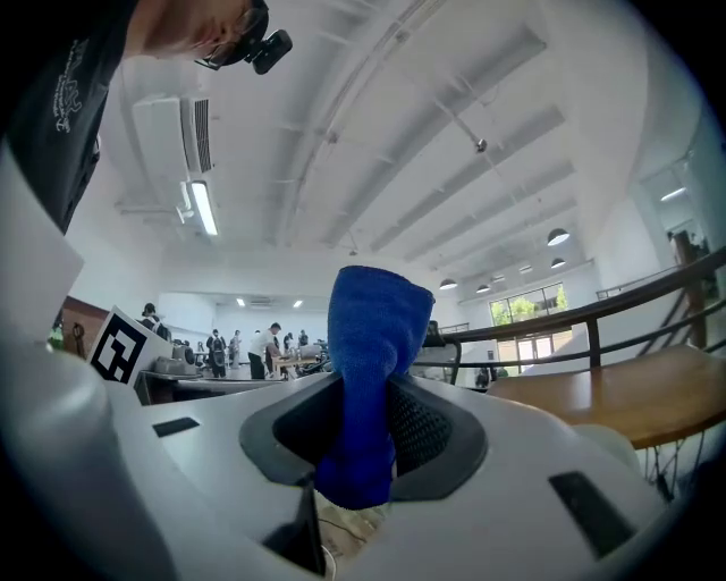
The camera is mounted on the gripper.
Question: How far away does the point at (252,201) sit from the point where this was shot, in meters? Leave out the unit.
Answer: 2.489

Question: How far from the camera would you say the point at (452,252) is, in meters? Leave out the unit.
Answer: 5.121

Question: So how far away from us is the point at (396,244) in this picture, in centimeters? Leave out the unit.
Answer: 486.7

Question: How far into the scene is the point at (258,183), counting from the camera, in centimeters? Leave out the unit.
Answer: 219.4

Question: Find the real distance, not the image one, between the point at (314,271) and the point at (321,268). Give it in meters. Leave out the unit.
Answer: 0.207

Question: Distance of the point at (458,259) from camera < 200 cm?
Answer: no

